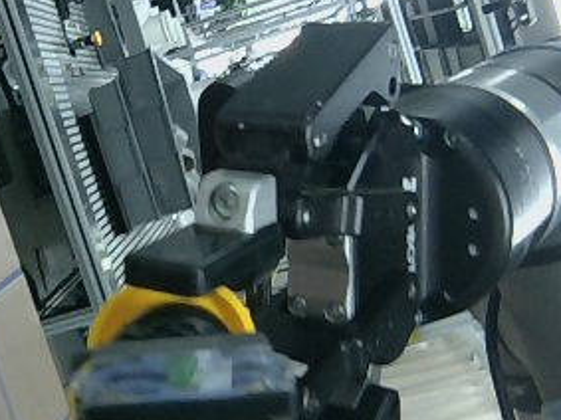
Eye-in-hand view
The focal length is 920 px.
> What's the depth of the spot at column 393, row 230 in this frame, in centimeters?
29.5 centimeters or so.
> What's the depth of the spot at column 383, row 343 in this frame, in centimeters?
30.0 centimeters or so.
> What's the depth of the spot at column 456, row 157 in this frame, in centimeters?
30.6 centimeters or so.
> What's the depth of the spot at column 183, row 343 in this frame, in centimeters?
20.9 centimeters or so.
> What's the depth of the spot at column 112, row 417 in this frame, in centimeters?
18.9 centimeters or so.
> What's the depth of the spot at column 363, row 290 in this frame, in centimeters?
29.4 centimeters or so.
